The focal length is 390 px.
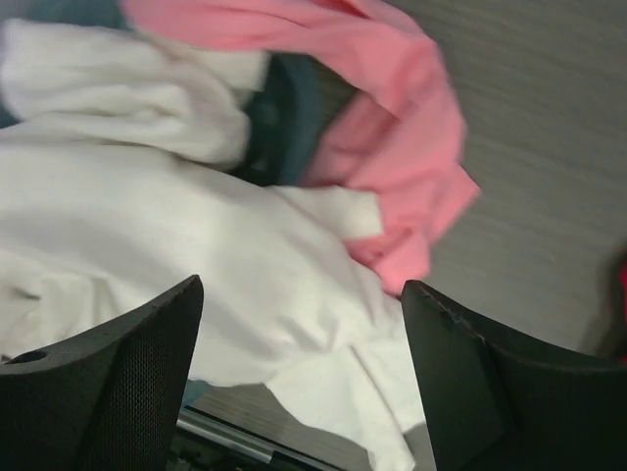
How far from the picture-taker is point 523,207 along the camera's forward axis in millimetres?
357

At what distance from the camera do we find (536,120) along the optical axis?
1.128ft

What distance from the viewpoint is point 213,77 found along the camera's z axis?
28.9cm

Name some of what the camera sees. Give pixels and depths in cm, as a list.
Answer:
- greyish-teal t-shirt (285, 118): 31.9 cm
- white t-shirt (148, 246): 29.8 cm
- rumpled light pink t-shirt (392, 167): 33.1 cm

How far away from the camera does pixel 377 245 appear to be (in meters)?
0.350

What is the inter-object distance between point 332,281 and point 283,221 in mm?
63

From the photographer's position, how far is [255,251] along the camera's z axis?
0.964 ft

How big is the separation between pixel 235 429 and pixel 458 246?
0.320m

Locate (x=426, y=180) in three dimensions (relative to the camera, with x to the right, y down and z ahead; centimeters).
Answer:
(9.9, -5.0, 33.7)

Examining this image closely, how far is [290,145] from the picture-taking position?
12.53 inches

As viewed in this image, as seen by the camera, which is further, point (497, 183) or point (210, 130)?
point (497, 183)

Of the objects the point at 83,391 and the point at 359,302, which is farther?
the point at 359,302

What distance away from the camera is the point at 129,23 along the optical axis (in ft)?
0.997

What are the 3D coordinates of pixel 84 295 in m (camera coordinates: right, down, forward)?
(-0.182, 0.046, 0.302)

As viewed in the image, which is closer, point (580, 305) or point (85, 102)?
point (85, 102)

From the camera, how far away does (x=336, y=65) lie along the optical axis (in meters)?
0.301

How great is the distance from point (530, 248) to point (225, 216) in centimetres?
28.3

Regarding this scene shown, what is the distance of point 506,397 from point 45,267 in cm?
32.8
